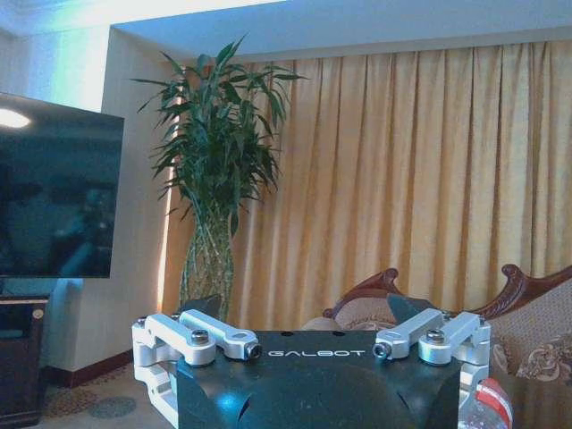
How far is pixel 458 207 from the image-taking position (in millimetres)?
2265

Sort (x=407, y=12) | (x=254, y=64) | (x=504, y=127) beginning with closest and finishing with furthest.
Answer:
1. (x=407, y=12)
2. (x=504, y=127)
3. (x=254, y=64)

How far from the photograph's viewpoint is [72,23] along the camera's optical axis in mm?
2316

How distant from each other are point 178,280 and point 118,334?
57.5 cm

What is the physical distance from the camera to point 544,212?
6.981 feet

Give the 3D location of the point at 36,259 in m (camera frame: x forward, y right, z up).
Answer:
(1.832, -1.322, -0.215)

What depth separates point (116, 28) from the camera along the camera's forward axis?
2.261m

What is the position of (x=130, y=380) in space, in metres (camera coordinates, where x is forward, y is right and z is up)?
(2.226, -1.006, -1.031)

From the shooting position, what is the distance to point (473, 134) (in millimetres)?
2268

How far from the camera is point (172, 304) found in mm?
2795

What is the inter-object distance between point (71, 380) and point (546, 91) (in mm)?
3455

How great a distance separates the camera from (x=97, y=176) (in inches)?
78.72

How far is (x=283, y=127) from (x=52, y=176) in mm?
1540

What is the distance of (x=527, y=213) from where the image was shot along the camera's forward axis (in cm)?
213.0

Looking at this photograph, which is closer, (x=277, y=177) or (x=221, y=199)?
(x=221, y=199)

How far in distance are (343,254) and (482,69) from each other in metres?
1.523

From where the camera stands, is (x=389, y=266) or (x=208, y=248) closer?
(x=208, y=248)
